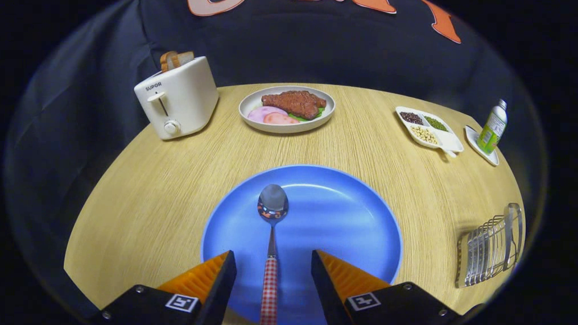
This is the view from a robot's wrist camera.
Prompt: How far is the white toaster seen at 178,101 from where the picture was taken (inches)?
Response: 10.8

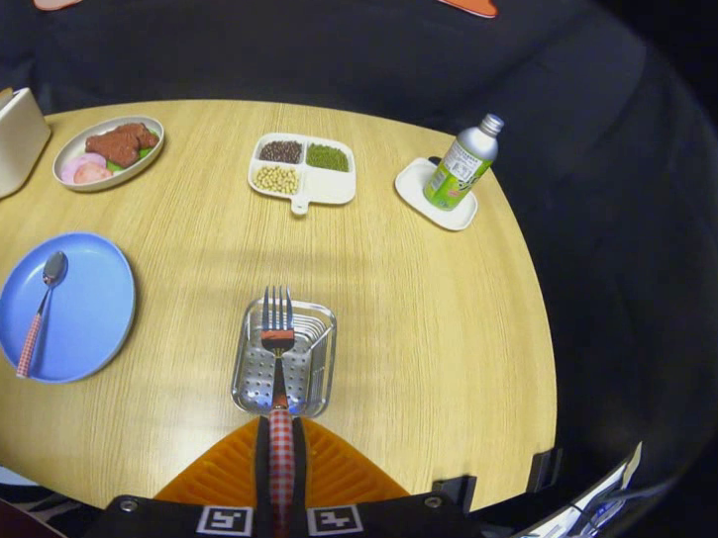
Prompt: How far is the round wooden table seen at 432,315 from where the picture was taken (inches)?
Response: 14.6

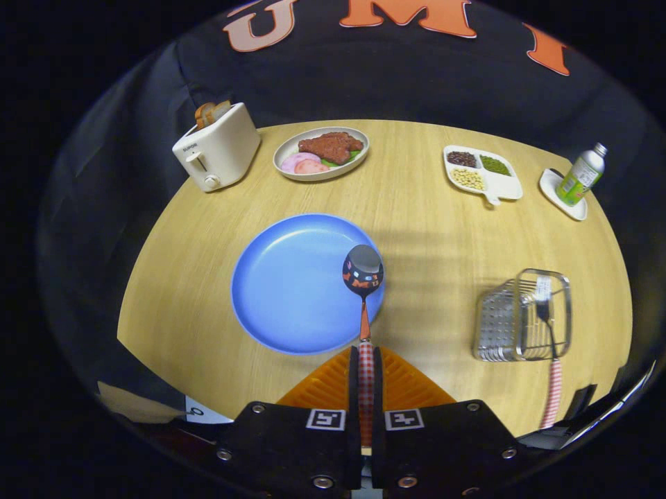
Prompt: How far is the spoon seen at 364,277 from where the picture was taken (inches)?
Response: 7.1

